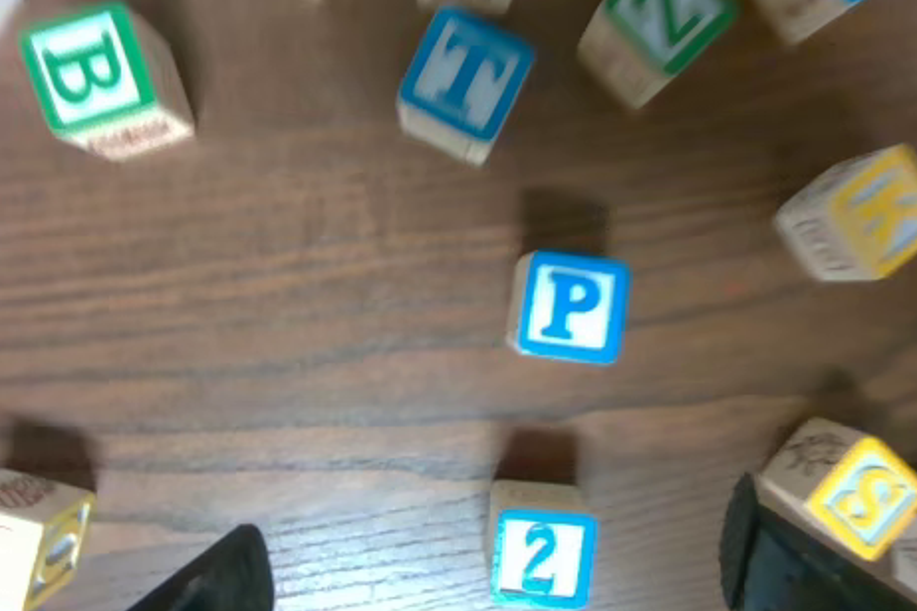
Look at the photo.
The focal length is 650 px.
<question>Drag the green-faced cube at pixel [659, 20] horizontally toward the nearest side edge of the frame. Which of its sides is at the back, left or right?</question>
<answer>left</answer>
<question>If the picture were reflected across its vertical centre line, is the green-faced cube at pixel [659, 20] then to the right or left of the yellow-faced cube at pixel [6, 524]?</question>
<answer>left</answer>
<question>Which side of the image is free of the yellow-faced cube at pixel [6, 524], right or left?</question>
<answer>right</answer>
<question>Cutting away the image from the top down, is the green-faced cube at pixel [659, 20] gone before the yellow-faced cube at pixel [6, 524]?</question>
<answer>yes</answer>
